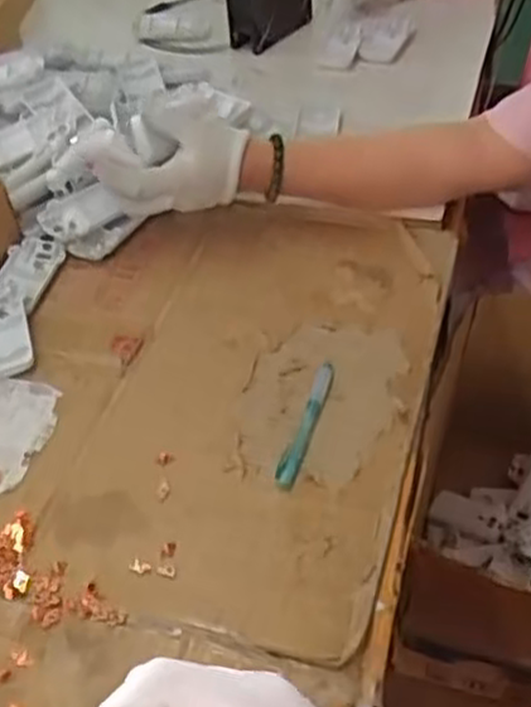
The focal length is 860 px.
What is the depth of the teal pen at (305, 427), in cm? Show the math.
Edges: (328, 362), (281, 489)
Actual size across the view ≈ 10.1 cm
Apparent size = √((328 − 281)² + (489 − 362)²) = 135 px
Distance = focal length × actual size / apparent size = 860 × 10.1 / 135 = 64.3 cm
